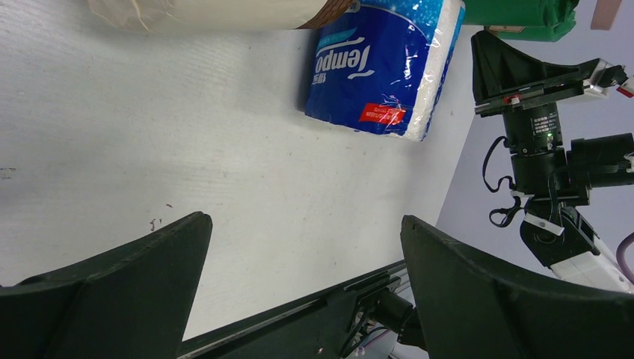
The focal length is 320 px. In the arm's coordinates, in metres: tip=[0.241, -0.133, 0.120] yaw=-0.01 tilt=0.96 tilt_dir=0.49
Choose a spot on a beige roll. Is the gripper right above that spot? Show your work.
Beige roll: pixel (168, 16)
Spot straight below the gripper: (174, 159)
Error right in the picture ≈ -0.028 m
Error up in the picture ≈ 0.084 m
Picture right, in the arm's axes = (cos(yaw), sin(yaw)) = (cos(-0.01), sin(-0.01)) = (1.000, -0.010)
Picture up, in the arm's axes = (-sin(yaw), cos(yaw)) = (0.010, 1.000)
Move = error right × picture right + error up × picture up = -0.028 × (1.000, -0.010) + 0.084 × (0.010, 1.000) = (-0.027, 0.084) m
New position = tip + move = (0.241, -0.133) + (-0.027, 0.084) = (0.214, -0.049) m
Length of the move = √((-0.027)² + 0.084²) = 0.088 m
Lined up (within 0.02 m)? 0.088 ≥ 0.02, so no
